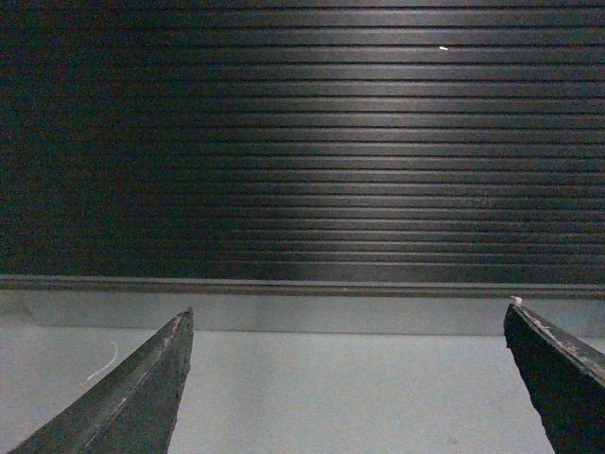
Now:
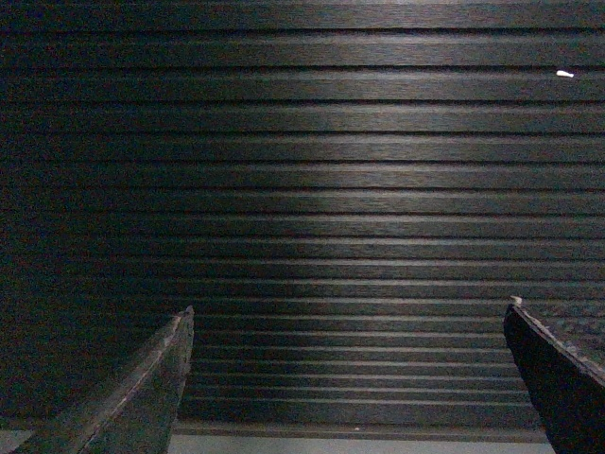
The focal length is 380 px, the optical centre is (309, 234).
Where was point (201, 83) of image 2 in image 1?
[254, 81]
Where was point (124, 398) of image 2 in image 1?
on the gripper
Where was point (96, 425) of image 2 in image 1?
on the gripper
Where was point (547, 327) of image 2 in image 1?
on the gripper
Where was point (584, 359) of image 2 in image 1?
on the gripper
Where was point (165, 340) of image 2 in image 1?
on the gripper
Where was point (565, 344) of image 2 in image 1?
on the gripper
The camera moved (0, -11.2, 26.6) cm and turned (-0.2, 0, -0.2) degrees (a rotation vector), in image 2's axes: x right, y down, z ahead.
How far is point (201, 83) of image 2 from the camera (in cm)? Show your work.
Match in image 1: (254, 81)
Lens distortion: small
Corrected for the turn = (254, 81) rotated by (0.2, 0, 0.2) degrees = (254, 79)
Parallax in x = 254 − 201 = 53 px
Pixels from centre = 254 − 309 = -55 px
Depth = (focal length × move right − pixels from centre × move ahead) / parallax = (380 × 0 − (-55) × 26.6) / 53 = (0 − (-1463)) / 53 = 1463 / 53 = 27.6 cm
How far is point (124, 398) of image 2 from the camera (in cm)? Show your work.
Match in image 1: it moves with the camera, so can't triangulate
Estimated depth ≈ 7.0 cm
